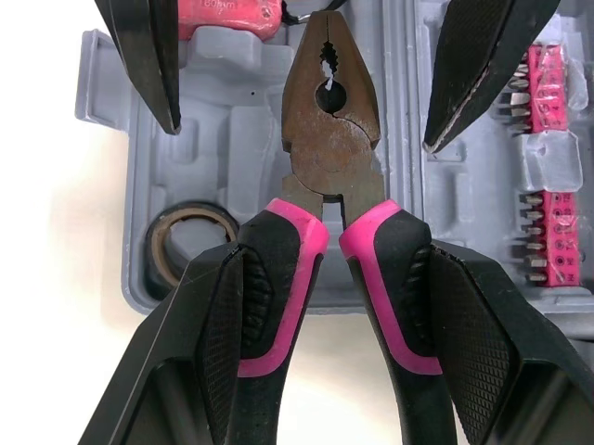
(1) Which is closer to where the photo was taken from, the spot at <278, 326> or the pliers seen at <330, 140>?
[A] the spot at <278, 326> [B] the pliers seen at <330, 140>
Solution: [A] the spot at <278, 326>
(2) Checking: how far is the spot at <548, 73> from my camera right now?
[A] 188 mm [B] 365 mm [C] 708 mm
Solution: [A] 188 mm
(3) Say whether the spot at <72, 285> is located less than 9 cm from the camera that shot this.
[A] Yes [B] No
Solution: [B] No
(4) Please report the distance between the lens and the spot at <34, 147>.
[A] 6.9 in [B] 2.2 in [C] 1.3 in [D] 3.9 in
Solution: [A] 6.9 in
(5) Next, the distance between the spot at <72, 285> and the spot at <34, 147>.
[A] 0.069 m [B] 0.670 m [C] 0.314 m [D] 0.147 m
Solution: [A] 0.069 m
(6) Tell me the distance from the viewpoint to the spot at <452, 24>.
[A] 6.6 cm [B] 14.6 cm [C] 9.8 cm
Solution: [C] 9.8 cm
